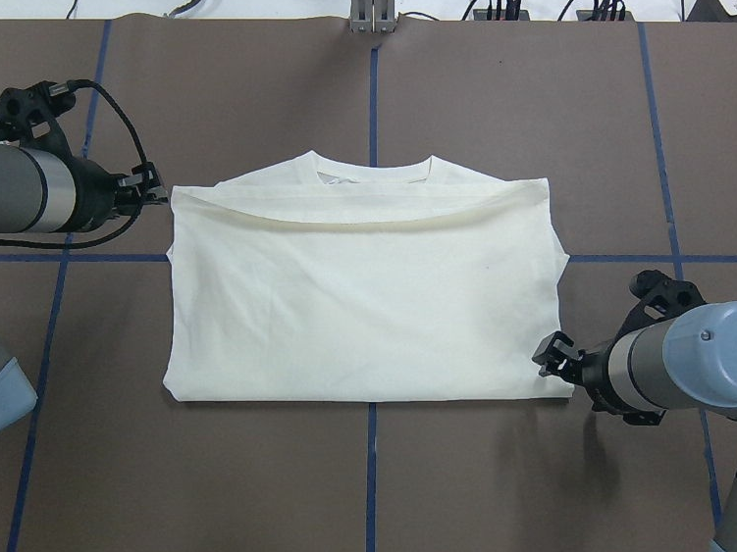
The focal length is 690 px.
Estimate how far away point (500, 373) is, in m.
0.820
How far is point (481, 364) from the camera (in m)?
0.823
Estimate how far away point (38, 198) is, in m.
0.580
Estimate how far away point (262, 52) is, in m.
1.023
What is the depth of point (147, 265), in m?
0.894
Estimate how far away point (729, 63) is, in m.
1.022
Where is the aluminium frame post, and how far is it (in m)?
(372, 10), 0.991 m
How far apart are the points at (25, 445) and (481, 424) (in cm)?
53.9
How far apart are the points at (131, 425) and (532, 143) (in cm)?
65.5
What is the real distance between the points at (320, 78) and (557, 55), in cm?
35.6
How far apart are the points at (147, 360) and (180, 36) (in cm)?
51.1
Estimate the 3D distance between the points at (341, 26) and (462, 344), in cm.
53.7
